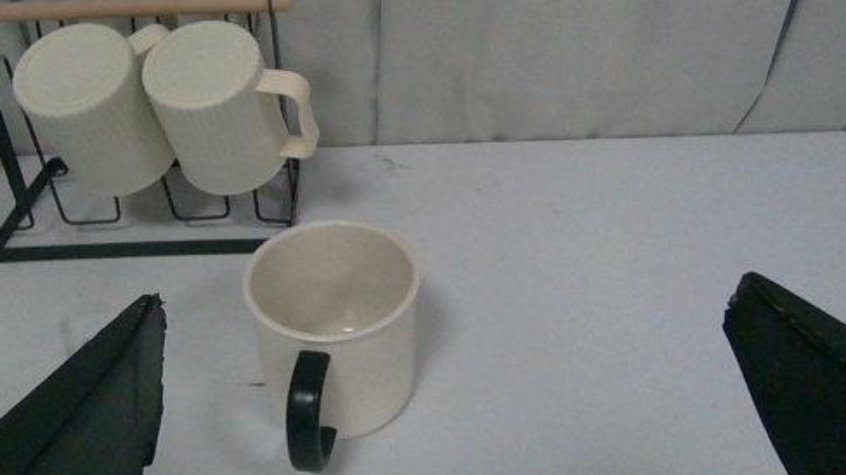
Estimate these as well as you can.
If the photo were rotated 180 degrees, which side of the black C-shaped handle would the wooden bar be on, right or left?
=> Right
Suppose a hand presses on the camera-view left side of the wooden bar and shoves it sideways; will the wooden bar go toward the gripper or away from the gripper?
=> Toward the gripper
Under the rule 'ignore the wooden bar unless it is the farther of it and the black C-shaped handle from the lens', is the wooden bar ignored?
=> No
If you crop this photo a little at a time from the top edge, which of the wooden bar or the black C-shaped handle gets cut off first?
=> The wooden bar
